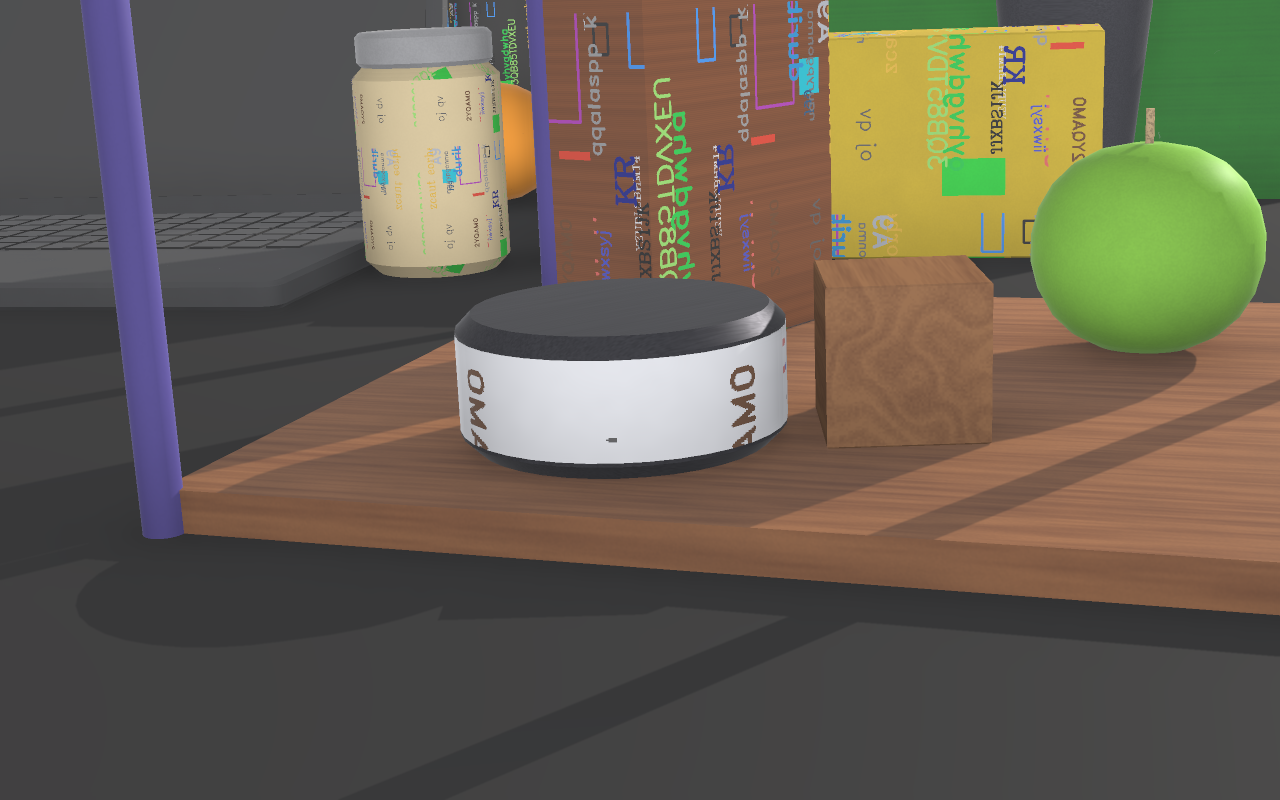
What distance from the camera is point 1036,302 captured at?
1.972ft

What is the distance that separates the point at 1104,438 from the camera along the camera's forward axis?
0.43 meters

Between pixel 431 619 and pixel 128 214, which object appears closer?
pixel 431 619

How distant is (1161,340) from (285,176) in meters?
0.55

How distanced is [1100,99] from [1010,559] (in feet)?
1.38

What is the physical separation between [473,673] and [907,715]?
8.3 cm

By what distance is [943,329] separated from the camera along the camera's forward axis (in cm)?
42.4

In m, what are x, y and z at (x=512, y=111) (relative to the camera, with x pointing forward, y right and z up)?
(0.976, -0.072, 0.163)

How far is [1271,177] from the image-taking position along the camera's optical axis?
0.89 m

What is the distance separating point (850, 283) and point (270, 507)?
0.496 ft

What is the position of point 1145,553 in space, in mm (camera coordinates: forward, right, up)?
(348, 102, -31)

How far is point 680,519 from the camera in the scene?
38.2cm

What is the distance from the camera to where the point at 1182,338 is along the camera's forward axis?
0.50 m

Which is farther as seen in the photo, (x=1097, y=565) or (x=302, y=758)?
(x=1097, y=565)

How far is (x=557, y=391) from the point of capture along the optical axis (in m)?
0.41

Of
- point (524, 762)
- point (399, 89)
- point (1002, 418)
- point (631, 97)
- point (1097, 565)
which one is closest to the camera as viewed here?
point (524, 762)

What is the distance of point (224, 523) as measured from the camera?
418mm
